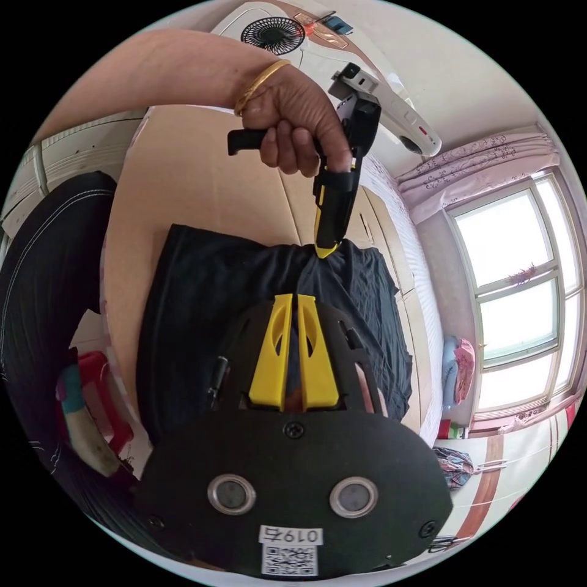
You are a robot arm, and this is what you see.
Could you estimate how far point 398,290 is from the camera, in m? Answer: About 0.64 metres.
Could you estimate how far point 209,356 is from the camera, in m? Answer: About 0.17 metres.
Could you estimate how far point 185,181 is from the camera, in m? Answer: About 0.19 metres.
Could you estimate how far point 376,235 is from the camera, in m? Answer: About 0.65 metres.
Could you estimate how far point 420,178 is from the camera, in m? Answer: About 1.56 metres.
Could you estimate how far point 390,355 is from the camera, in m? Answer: About 0.46 metres.
